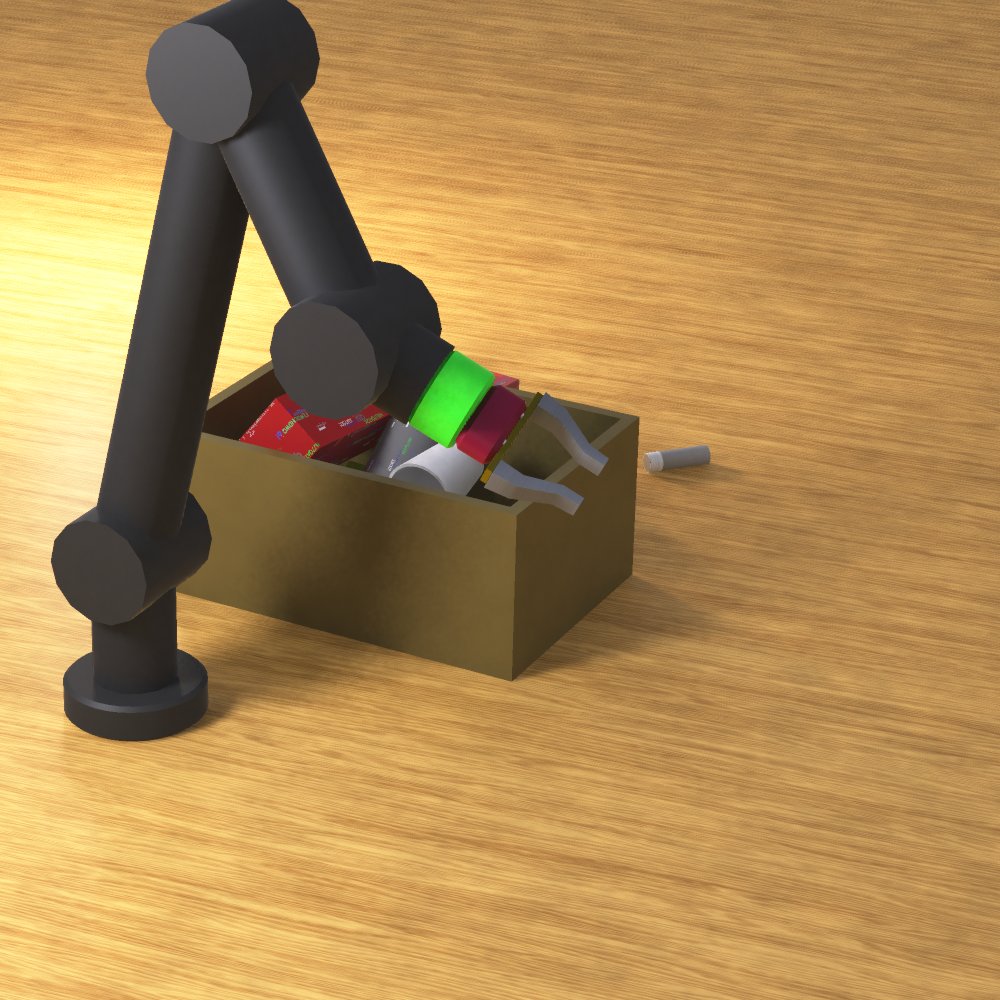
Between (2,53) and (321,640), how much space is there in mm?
1936

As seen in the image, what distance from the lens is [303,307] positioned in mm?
2484

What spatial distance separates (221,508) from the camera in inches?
117.93

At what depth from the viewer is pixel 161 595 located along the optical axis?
108.94 inches

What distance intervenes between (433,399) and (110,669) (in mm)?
473

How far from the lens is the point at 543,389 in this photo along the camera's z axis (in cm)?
354.2

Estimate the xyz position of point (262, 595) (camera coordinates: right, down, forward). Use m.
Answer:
(-0.227, 0.091, 3.011)

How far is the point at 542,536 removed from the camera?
2.90 metres

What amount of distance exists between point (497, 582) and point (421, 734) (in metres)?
0.16

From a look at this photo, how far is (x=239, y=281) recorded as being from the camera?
3.83 m

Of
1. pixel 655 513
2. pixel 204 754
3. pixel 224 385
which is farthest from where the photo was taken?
pixel 224 385

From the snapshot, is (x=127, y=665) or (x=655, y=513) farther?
(x=655, y=513)

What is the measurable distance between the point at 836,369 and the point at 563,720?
2.979ft

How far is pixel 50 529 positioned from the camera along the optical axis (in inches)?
125.23

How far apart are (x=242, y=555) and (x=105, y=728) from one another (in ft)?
0.94

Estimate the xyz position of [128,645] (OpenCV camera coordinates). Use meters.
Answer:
(-0.328, 0.128, 2.777)

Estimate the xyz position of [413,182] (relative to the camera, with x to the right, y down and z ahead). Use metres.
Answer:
(-0.115, -0.420, 4.170)

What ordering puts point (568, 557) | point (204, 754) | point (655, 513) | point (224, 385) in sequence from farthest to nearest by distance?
point (224, 385)
point (655, 513)
point (568, 557)
point (204, 754)

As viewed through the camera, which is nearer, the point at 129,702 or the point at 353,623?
the point at 129,702

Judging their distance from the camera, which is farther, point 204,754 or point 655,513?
point 655,513

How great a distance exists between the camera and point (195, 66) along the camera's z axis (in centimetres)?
249.3

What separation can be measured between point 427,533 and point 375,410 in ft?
0.71

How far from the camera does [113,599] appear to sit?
107.84 inches
